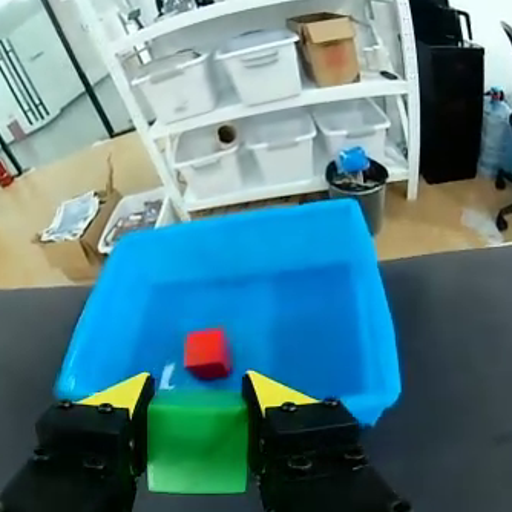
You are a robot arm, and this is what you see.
Question: What depth direction, closer to the camera or farther from it, takes the box located at 338,301 to the green cube located at 196,439?
Answer: closer

Question: To reach the box located at 338,301, which way would the green cube located at 196,439 need to slide across the image, right or left?
Answer: right

Question: is the red cube located at 207,350 farther from the camera than the green cube located at 196,439 or closer? one word please
Answer: farther

Question: Which direction, right or left, gets the red cube located at 207,350 over to the box located at 338,301?
Answer: right

